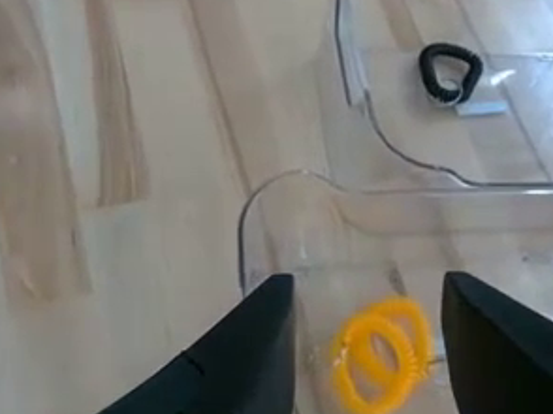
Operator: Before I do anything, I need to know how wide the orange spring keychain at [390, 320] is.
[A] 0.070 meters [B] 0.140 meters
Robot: [A]
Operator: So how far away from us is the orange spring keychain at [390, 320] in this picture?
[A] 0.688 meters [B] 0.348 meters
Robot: [B]
